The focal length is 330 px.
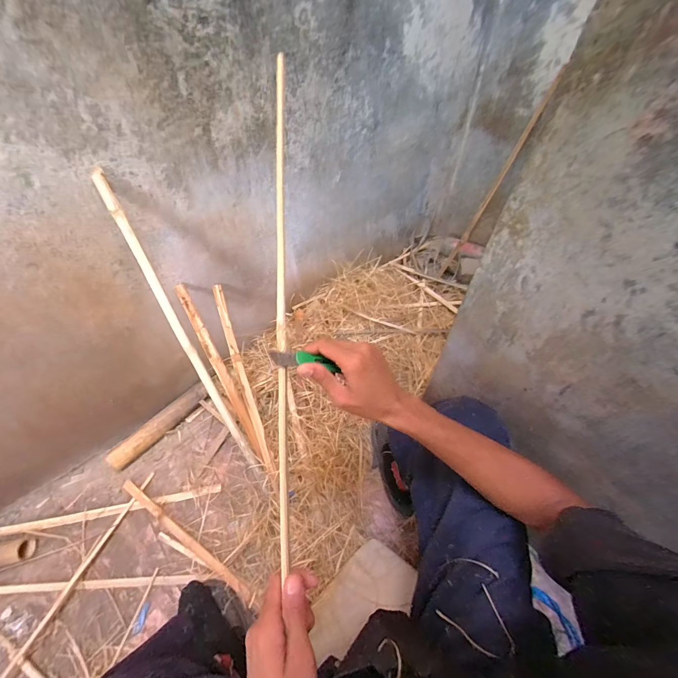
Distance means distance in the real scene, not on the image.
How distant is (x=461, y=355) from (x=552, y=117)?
0.424 m

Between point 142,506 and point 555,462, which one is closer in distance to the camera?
point 555,462

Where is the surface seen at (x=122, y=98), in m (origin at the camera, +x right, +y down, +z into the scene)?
(-0.375, -0.416, 0.571)

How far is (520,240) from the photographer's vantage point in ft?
1.533

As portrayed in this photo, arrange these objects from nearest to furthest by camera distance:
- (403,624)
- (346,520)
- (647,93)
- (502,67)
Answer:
1. (647,93)
2. (403,624)
3. (346,520)
4. (502,67)

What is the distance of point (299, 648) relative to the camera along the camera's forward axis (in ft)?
1.014

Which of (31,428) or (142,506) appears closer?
(31,428)

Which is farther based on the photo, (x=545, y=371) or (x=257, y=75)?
(x=257, y=75)

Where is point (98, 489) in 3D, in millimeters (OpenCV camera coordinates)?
(-705, 442, 967)

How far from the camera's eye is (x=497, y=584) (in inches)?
17.75

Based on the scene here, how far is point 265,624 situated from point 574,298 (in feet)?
1.745

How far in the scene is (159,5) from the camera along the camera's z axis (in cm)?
53.7

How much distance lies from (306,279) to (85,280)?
642mm

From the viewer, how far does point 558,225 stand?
41.6 centimetres

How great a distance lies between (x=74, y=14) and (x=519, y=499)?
3.006ft

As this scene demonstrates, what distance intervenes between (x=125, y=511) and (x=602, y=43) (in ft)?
4.283

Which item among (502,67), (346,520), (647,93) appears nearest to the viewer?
(647,93)

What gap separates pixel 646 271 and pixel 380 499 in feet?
2.648

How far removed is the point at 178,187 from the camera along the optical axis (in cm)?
71.8

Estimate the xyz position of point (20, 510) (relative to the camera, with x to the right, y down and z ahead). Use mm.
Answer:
(-905, 488, 939)

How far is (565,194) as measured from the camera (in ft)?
1.288

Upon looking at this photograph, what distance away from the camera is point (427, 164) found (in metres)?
1.253

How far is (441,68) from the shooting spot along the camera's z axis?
1.021 m
